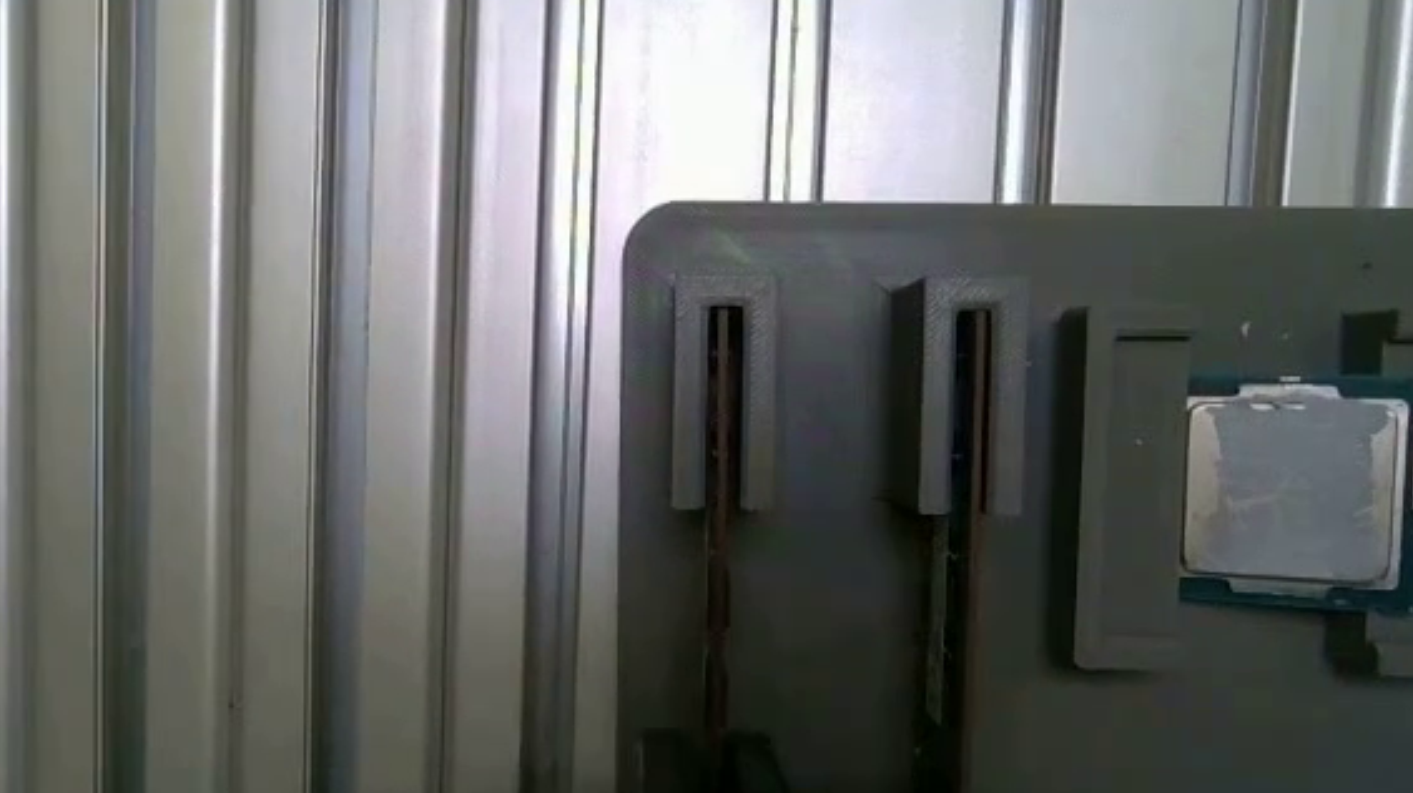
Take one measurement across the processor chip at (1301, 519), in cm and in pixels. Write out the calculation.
Real size ≈ 3.6 cm
Endpoints: (1297, 606), (1309, 380)
Size in pixels = √((1309 − 1297)² + (606 − 380)²) = 226 px
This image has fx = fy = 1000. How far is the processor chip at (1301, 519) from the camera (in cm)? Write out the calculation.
Depth = focal length × real size / size in pixels = 1000 × 3.6 / 226 = 15.9 cm
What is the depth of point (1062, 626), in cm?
16.5
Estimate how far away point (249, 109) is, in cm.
17.2
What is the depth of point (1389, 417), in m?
0.150
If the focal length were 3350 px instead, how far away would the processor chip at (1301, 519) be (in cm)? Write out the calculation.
Depth = focal length × real size / size in pixels = 3350 × 3.6 / 226 = 53.4 cm
